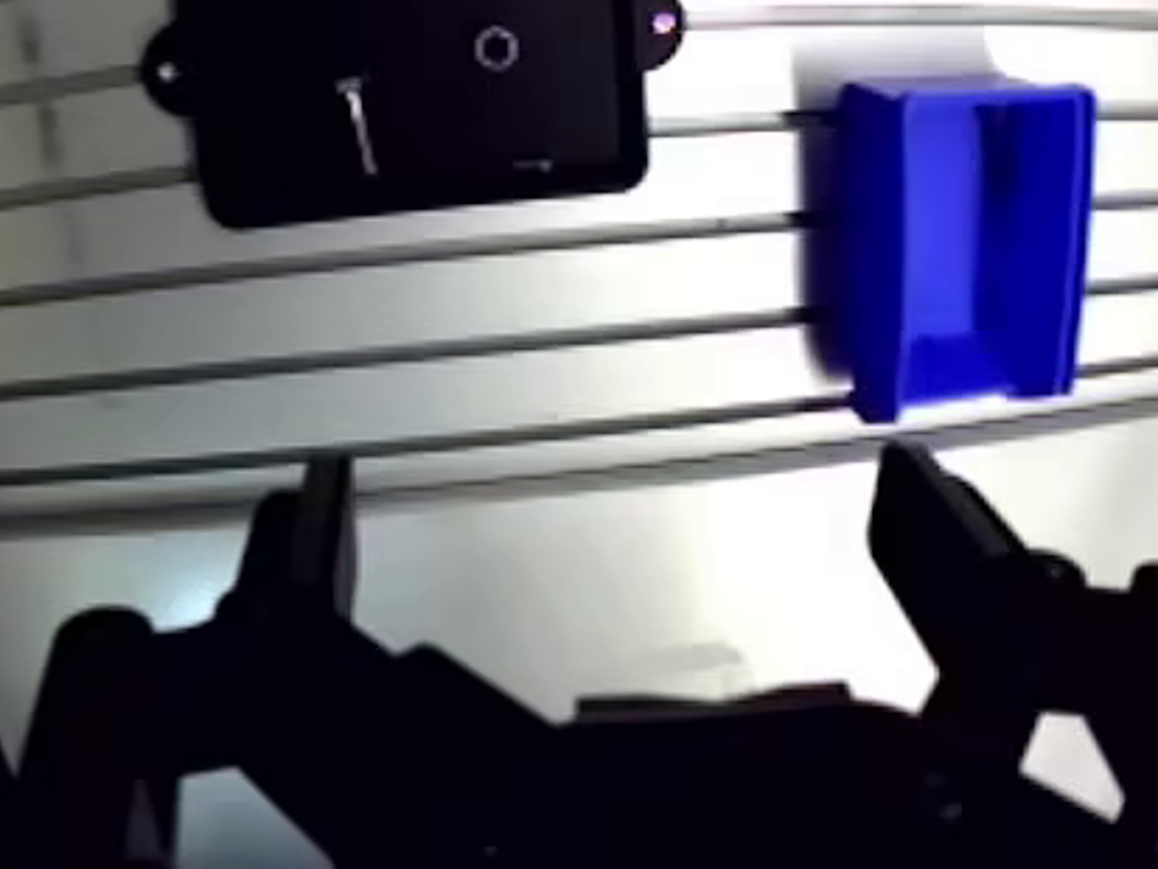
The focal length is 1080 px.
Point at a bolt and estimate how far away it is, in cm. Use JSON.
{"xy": [357, 119], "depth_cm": 46.5}
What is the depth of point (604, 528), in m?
0.55
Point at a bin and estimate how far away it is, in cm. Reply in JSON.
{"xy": [954, 236], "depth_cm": 50.0}
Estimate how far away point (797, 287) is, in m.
0.51
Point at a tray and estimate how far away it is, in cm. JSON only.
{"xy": [259, 194], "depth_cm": 48.5}
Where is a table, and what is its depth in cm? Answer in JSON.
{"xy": [365, 349], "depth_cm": 52.5}
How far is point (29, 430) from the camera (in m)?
0.53
